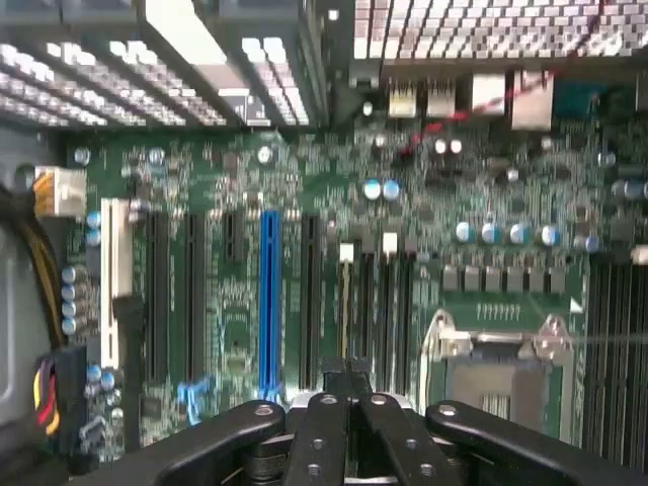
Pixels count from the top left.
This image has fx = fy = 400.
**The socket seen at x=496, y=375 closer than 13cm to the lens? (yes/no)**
No.

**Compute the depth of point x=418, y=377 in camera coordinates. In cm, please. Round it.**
21cm.

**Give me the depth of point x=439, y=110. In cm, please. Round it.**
19cm.

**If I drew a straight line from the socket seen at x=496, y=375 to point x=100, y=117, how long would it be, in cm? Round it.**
23cm.

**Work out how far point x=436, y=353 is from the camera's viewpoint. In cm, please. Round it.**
20cm.

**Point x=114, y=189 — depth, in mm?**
215mm.

